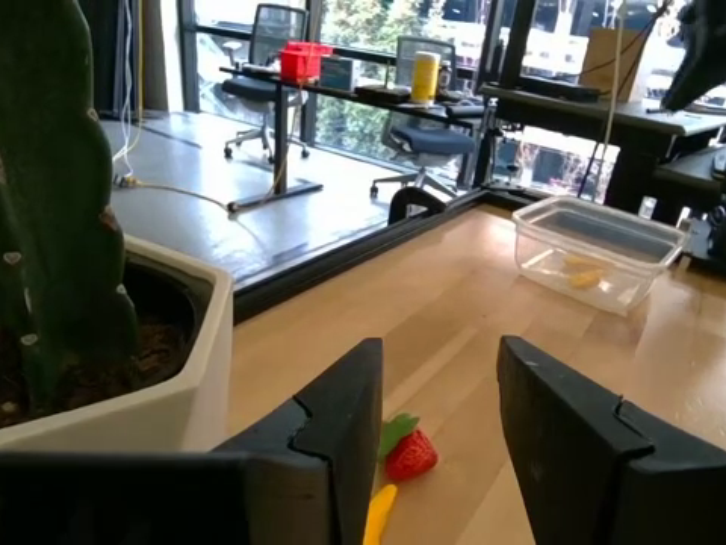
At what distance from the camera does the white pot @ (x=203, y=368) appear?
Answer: 5.9in
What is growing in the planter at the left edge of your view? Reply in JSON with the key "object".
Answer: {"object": "cactus"}
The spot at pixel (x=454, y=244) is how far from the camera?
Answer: 25.3in
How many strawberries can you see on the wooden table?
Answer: Just one
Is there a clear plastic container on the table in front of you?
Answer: Yes, there is
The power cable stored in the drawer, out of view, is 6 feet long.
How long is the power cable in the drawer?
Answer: The power cable in the drawer is 6 feet long.
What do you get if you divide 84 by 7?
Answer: Twelve
